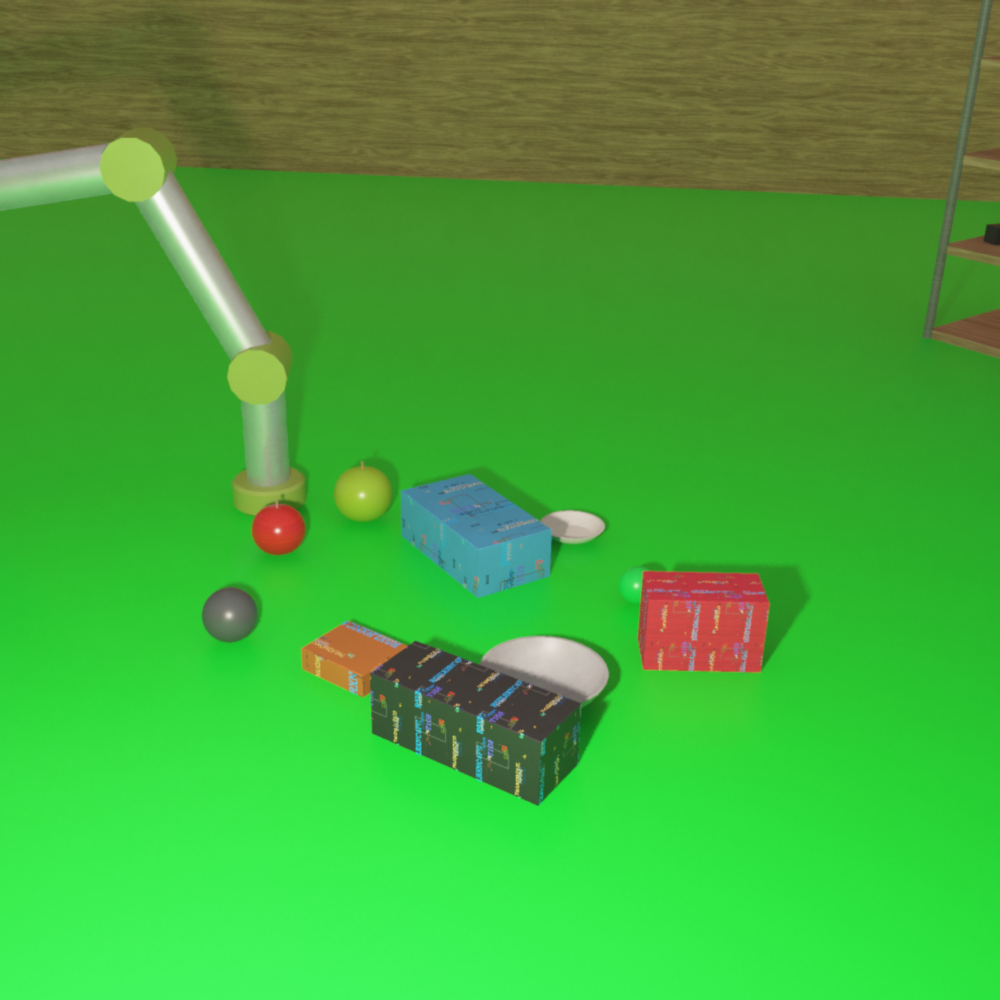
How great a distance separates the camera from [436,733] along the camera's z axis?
1.059 meters

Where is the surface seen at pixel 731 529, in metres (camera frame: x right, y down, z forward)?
(0.288, 0.037, 1.503)

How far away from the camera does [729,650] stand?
3.942ft

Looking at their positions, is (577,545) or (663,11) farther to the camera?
(663,11)

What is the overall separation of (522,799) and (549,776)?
31 mm

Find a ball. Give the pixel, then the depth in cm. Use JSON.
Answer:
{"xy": [229, 614], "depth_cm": 121.1}

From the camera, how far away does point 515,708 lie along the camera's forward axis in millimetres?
1034

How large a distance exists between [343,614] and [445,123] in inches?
98.62

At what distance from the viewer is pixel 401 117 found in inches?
137.74

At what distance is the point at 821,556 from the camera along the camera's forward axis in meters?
1.442

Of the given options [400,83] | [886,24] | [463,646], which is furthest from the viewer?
[400,83]

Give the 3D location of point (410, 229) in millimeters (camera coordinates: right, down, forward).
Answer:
(-219, -661, 2949)

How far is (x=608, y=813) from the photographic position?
101.5 centimetres

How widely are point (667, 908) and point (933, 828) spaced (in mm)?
253

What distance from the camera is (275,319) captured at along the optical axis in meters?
2.259

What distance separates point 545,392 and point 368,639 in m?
0.816

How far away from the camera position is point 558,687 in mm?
1175
